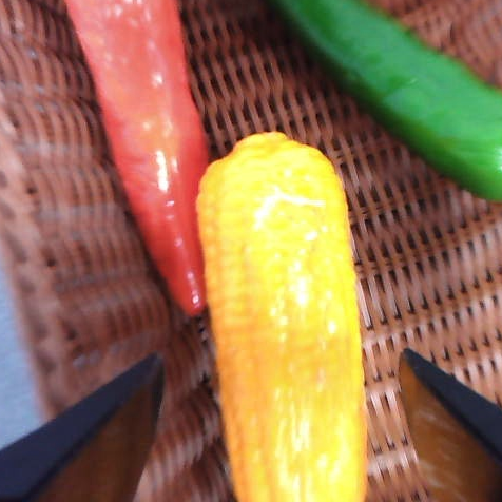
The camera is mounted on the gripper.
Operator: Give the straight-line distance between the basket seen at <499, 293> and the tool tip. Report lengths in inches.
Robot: approx. 3.9 in
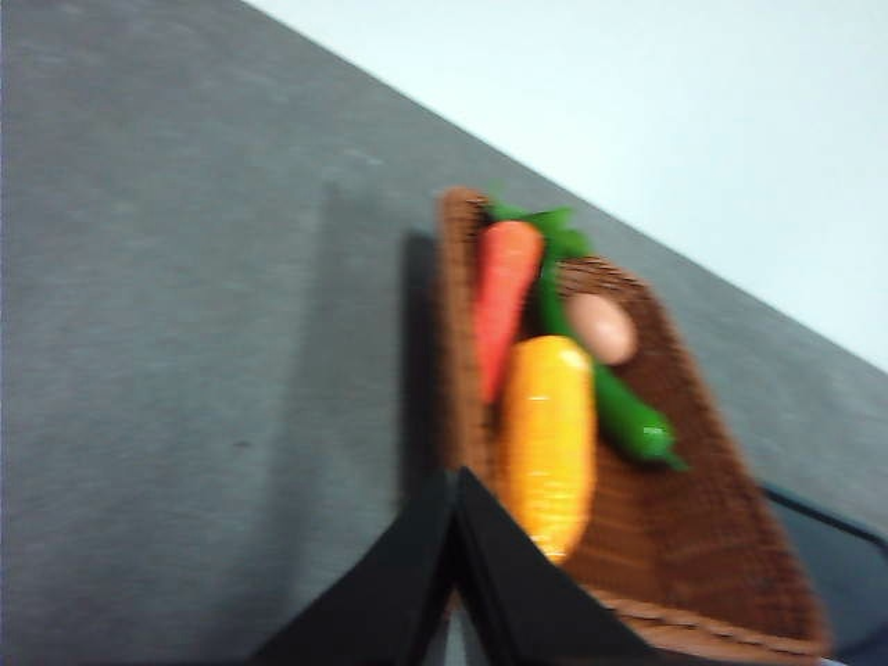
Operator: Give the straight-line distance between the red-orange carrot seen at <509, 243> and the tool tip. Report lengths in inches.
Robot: approx. 11.4 in
